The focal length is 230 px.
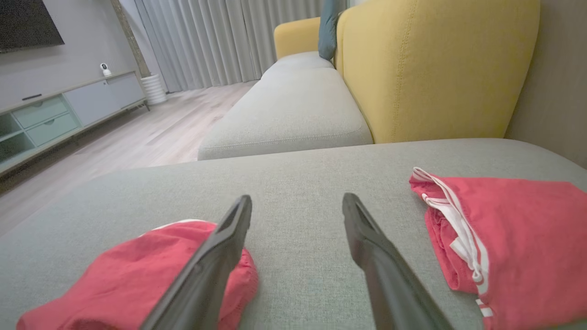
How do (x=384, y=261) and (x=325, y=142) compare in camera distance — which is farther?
(x=325, y=142)

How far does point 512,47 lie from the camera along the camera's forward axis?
440mm

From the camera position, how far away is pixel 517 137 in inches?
20.64

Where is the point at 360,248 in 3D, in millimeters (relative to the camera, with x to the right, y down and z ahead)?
(24, 24, 83)

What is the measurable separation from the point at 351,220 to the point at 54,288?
411mm

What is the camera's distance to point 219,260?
7.4 cm

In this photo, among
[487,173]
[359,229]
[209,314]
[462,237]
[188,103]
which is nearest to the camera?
[209,314]

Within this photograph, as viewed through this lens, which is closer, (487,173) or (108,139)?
(487,173)

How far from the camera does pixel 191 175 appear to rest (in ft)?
1.54

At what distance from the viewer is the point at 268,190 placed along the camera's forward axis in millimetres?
373

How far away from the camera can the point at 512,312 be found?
172mm

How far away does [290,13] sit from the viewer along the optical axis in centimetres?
311.9

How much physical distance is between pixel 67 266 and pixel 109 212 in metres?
0.11

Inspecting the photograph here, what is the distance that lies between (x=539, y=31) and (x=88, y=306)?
0.82 meters

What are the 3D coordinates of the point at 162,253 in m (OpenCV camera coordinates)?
(-0.129, 0.068, 0.219)

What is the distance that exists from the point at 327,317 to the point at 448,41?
0.56 m

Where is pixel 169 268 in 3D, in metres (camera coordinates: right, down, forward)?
(-0.112, 0.077, 0.202)

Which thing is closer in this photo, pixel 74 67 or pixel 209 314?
pixel 209 314

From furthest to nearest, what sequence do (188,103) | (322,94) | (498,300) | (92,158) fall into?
(188,103)
(92,158)
(322,94)
(498,300)

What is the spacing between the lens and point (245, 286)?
0.21 meters

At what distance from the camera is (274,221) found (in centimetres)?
31.1

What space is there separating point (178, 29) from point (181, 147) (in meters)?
2.79

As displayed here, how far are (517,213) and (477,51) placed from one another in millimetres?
406
